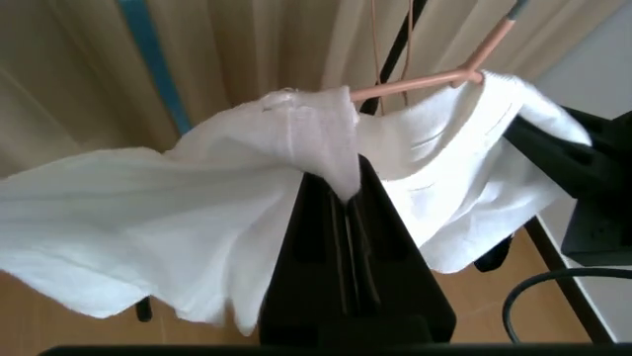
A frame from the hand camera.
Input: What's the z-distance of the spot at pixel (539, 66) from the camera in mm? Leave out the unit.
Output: 1039
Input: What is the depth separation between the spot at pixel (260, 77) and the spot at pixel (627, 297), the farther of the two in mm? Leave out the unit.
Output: 255
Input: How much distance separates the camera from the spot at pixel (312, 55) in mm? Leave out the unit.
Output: 803
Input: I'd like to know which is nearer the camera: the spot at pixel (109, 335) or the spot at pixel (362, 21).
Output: spot at pixel (362, 21)
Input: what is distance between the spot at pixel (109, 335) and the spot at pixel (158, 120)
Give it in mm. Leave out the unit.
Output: 845
